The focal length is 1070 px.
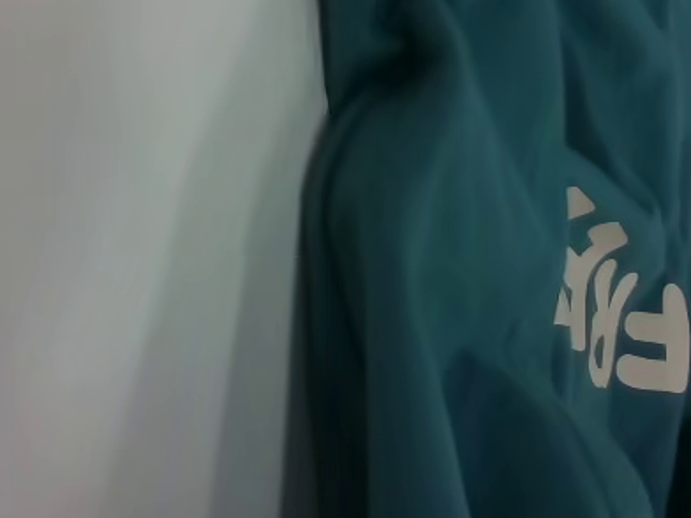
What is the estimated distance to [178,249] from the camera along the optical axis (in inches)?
7.28

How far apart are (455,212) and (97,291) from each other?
0.313ft

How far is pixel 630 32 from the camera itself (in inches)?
16.38

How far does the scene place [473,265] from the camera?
252 mm

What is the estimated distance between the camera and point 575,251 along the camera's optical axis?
0.395 m

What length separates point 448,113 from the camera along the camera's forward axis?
0.753 ft

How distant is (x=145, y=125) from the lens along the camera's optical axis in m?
0.179

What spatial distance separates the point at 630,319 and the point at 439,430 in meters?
0.261

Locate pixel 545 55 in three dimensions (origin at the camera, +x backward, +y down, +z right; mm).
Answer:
(-290, -55, 54)

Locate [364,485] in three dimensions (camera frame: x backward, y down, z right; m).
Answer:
(-0.213, 0.045, 0.004)

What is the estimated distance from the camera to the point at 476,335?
0.879ft

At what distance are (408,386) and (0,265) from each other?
0.273 ft

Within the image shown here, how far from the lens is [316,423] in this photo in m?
0.222

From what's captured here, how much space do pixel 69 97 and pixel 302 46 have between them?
0.247 ft

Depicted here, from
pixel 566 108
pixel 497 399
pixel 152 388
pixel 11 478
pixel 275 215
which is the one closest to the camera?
pixel 11 478

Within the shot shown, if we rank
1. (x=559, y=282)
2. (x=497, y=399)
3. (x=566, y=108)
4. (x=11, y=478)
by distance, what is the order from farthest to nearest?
(x=566, y=108) → (x=559, y=282) → (x=497, y=399) → (x=11, y=478)

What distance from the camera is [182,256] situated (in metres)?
0.186

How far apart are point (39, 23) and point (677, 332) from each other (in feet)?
1.150

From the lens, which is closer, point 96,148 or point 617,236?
point 96,148

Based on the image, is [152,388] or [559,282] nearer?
[152,388]

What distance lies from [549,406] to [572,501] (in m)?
0.030

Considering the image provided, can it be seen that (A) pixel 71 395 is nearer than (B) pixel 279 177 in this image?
Yes

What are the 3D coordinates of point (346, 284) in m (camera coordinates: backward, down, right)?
(-0.216, 0.005, 0.000)
